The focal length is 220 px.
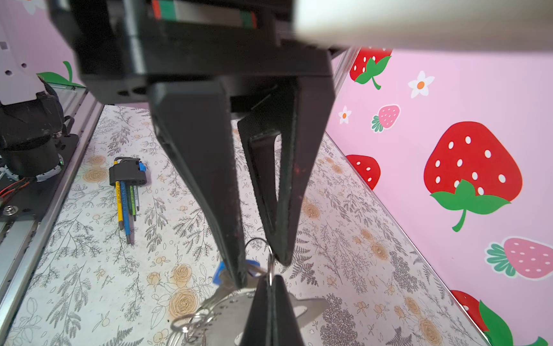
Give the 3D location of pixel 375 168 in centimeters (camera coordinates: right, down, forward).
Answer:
(31.0, -1.4, 68.3)

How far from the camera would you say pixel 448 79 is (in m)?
0.511

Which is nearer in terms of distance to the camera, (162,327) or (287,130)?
(287,130)

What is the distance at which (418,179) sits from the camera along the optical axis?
57.0 cm

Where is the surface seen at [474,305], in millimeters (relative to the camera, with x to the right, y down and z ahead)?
(415, 259, 471)

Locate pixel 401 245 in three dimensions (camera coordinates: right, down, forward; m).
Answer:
(0.299, 0.164, 0.533)

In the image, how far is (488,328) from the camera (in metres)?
0.452

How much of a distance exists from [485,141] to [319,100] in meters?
0.558

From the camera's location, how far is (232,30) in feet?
0.208

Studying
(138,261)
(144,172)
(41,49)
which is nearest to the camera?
(138,261)

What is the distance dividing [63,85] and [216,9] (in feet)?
2.510

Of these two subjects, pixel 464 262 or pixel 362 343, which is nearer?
pixel 362 343

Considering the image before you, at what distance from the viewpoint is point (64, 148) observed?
16.32 inches

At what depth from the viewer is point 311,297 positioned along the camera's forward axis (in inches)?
14.70

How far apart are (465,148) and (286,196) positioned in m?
0.569

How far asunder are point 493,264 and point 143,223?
67.1 cm

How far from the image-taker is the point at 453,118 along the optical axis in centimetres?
50.3

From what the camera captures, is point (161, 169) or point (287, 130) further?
point (161, 169)

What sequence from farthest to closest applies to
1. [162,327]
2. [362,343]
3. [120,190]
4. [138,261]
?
[120,190], [362,343], [138,261], [162,327]

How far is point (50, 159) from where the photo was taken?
1.170 feet

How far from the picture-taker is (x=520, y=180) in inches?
16.19

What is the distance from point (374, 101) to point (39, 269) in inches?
32.13

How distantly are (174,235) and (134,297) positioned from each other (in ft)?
0.321
